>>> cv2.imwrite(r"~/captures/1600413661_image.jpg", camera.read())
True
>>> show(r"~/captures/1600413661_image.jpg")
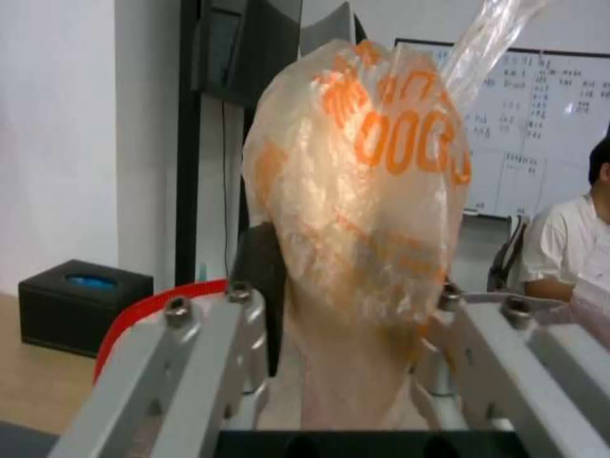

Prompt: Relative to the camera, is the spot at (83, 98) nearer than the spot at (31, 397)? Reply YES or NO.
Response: NO

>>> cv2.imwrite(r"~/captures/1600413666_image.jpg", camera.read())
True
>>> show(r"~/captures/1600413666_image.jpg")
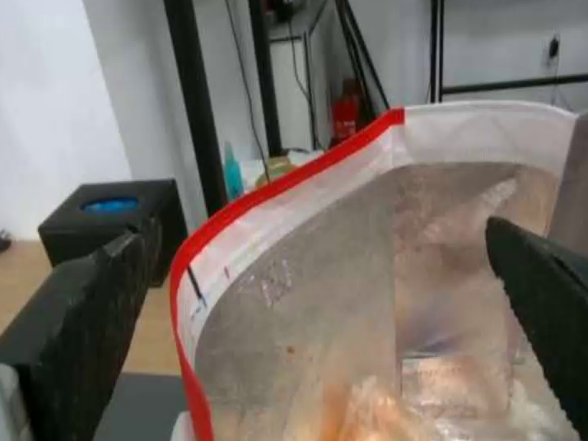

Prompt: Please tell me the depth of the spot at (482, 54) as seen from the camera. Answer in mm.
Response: 2540

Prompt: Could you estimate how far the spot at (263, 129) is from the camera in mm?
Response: 1386

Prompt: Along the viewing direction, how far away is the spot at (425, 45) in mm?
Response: 2599

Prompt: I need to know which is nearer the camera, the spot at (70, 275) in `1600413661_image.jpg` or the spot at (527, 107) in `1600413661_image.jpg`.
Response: spot at (70, 275) in `1600413661_image.jpg`

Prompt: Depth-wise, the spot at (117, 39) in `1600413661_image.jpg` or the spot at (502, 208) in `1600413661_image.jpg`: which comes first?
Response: spot at (117, 39) in `1600413661_image.jpg`

